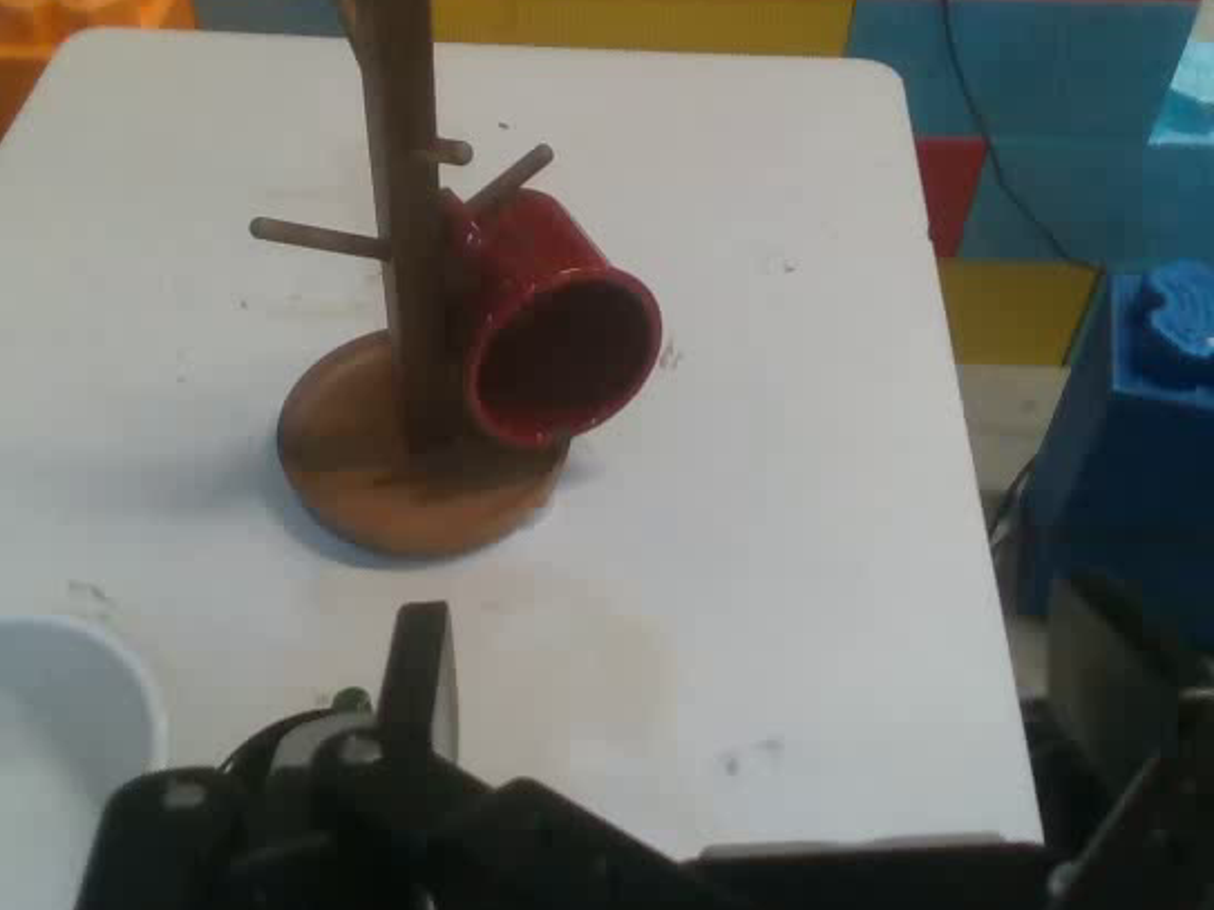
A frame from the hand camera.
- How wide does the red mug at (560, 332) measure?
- It measures about 94 millimeters.
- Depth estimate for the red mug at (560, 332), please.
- Roughly 664 millimeters from the viewpoint.
